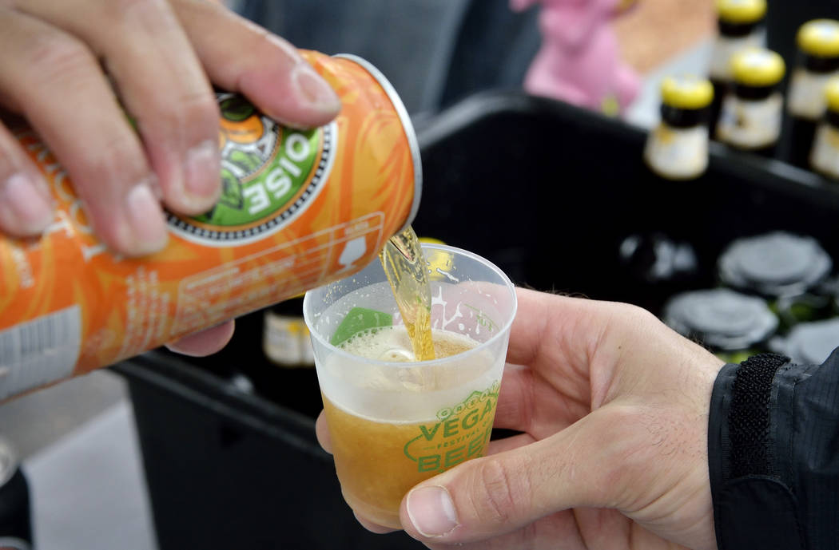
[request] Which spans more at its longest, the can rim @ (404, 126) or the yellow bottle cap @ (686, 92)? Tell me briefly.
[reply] Looks like the can rim.
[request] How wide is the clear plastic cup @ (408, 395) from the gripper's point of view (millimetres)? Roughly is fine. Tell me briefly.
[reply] Maybe 69 mm.
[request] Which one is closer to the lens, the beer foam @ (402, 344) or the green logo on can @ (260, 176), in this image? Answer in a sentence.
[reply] That's the green logo on can.
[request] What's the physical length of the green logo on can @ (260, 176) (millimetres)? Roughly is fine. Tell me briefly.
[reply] 54 mm, roughly.
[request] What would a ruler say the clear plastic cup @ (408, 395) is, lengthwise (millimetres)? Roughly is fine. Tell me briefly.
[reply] 100 mm end to end.
